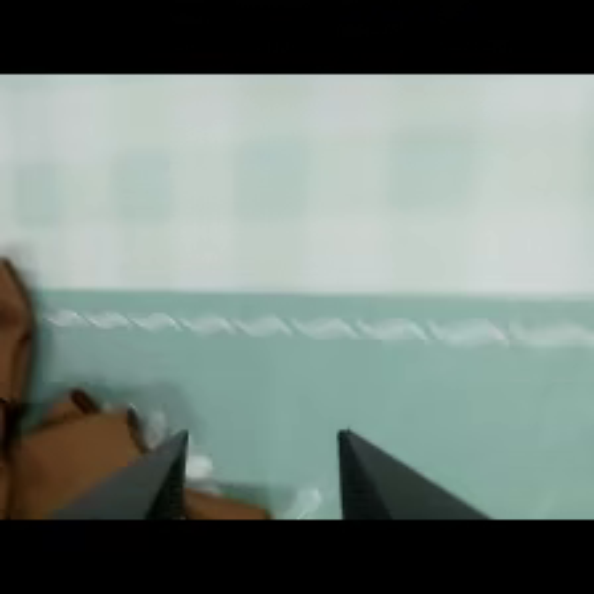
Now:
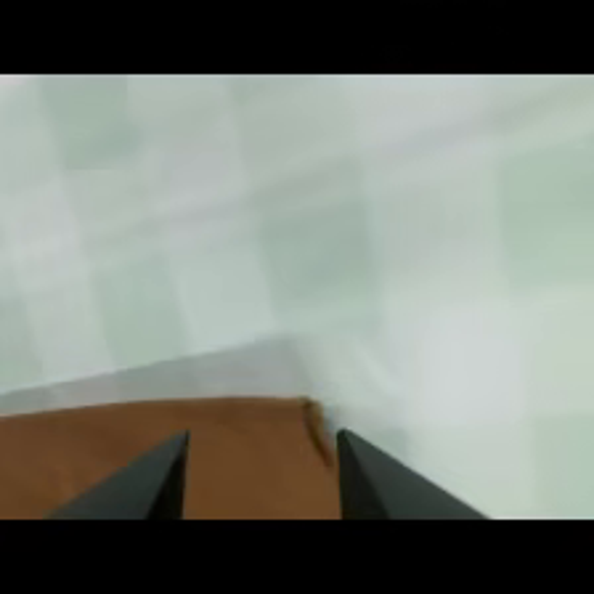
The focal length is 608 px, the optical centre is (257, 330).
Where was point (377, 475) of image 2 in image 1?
on the gripper
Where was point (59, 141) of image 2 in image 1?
out of view
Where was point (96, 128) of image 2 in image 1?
out of view
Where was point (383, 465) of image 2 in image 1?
on the gripper
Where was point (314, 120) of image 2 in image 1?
out of view
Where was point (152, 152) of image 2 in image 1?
out of view
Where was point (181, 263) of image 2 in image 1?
out of view
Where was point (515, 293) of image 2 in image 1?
out of view
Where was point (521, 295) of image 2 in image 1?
out of view
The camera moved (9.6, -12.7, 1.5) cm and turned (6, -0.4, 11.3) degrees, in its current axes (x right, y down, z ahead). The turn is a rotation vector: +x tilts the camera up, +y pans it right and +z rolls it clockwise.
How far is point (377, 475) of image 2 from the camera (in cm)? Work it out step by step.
Same point in image 1: it moves with the camera, so can't triangulate
Depth: about 15.7 cm
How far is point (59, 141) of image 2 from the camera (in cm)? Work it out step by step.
Same point in image 1: out of view, so can't triangulate
Depth: about 24.6 cm
